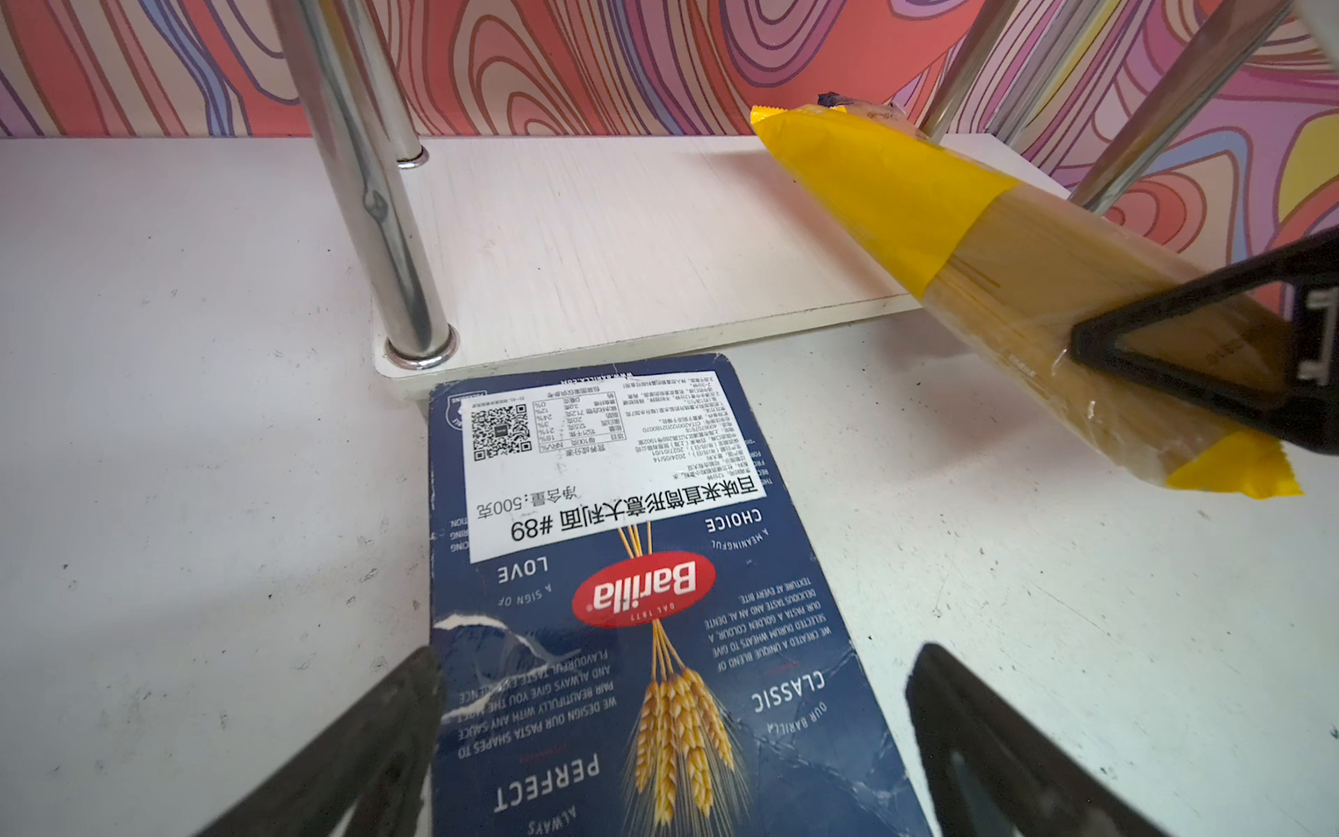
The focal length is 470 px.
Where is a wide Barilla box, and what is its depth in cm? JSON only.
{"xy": [662, 699], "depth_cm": 14.6}
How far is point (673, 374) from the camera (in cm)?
22.0
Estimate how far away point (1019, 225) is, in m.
0.227
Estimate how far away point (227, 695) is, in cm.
18.3
